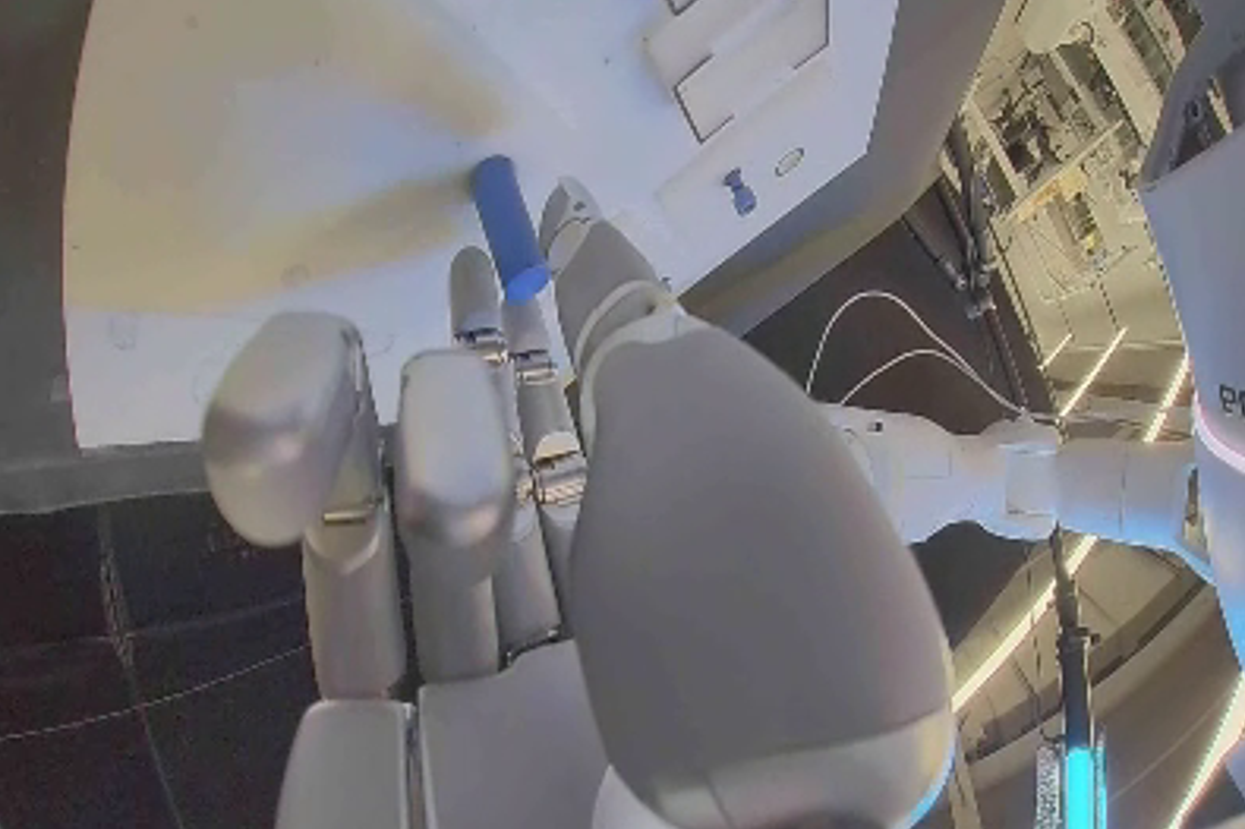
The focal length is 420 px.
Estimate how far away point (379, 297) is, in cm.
17.4
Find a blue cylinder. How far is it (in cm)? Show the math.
Pixel: (496, 193)
Opposite edges: (485, 159), (530, 294)
Size in the image = sqrt((530 - 485)^2 + (294 - 159)^2) = 142 px
Physical size: about 4.4 cm
Depth = focal length * physical size / size in the image = 420 * 4.4 / 142 = 13.0 cm
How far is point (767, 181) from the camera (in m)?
0.270
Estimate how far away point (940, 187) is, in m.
0.655
